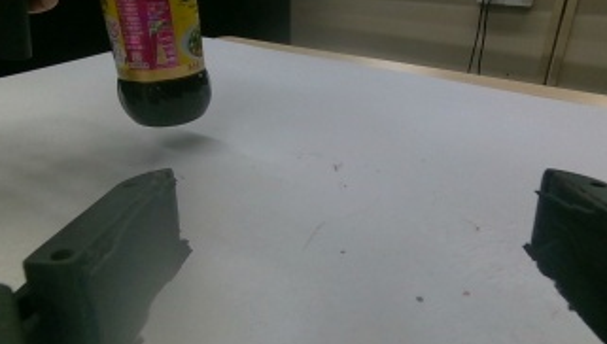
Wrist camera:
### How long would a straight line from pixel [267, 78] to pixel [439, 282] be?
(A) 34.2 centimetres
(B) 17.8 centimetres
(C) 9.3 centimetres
A

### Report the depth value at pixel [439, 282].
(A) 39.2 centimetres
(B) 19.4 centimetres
B

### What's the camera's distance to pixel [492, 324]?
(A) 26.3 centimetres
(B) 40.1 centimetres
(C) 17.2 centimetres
C

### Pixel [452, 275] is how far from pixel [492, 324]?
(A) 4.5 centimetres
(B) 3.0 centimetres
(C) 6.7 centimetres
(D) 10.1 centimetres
B

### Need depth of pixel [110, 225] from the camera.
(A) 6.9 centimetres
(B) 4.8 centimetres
A

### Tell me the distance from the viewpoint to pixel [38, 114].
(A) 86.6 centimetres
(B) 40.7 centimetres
B

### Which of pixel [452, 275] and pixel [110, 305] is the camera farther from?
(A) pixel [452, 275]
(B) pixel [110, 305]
A

